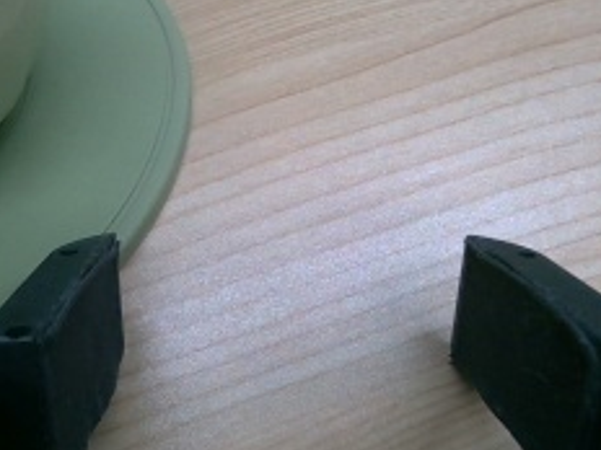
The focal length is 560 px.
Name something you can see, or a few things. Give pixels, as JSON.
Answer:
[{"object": "plate", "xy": [99, 153]}]

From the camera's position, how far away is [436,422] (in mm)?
145

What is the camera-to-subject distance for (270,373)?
5.67 inches

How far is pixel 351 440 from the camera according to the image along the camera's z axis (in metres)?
0.14

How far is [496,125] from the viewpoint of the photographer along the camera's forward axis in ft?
0.67

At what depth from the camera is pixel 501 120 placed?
204mm

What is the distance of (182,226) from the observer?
0.16 meters

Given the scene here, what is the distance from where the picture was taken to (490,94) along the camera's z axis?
20.9cm
